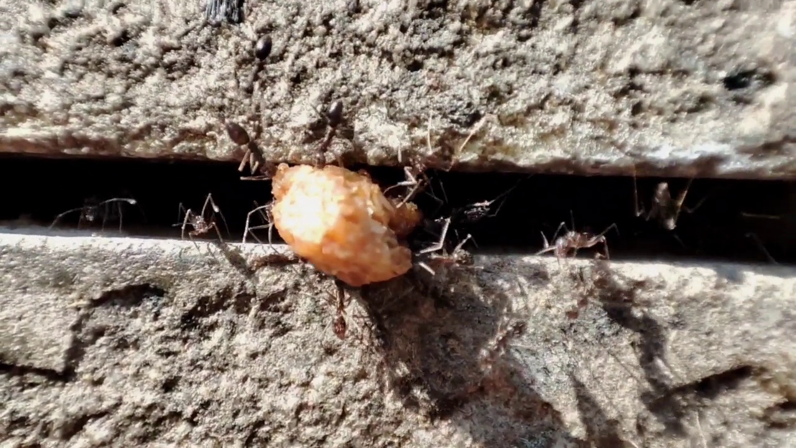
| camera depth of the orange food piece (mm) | 77 |
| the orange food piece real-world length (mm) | 16 |
